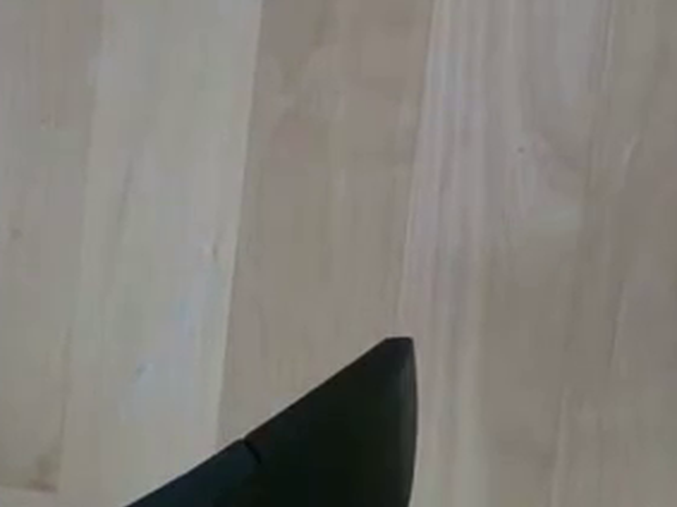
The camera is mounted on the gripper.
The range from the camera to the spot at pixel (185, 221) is 22.8 cm.
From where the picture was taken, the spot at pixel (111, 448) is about 23.9 cm away.
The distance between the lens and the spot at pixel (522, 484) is 20.1 cm.
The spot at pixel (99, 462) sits 24.0 cm from the camera.
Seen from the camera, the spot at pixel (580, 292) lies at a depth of 19.4 cm.
